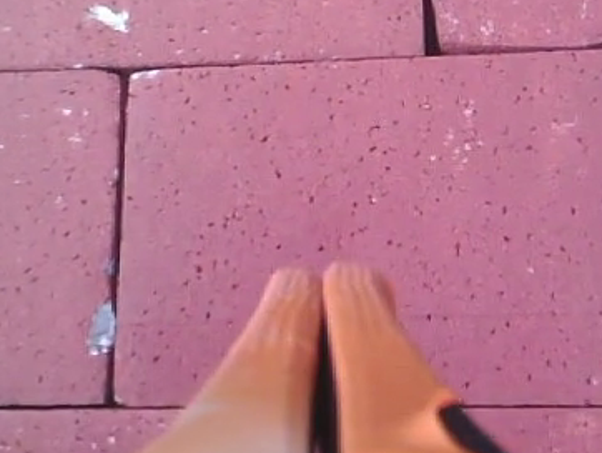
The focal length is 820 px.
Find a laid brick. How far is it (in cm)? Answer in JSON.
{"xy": [592, 224], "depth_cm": 27.7}
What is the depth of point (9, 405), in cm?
28.2
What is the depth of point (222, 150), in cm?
29.7
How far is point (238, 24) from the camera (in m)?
0.309
